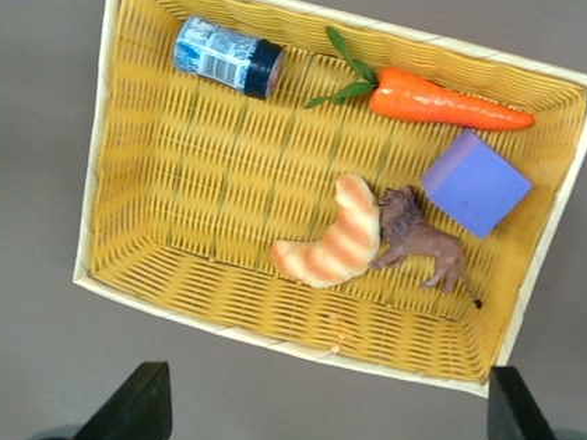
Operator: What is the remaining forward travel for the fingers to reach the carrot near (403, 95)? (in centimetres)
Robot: ~29.0 centimetres
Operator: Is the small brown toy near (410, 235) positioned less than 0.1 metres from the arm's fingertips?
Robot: No
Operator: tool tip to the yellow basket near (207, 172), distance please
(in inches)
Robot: ~14.7 inches
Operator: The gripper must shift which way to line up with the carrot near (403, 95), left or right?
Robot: Right
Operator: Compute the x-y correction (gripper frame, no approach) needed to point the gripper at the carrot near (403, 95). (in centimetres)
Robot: Right: 4.0 centimetres, up: 9.6 centimetres
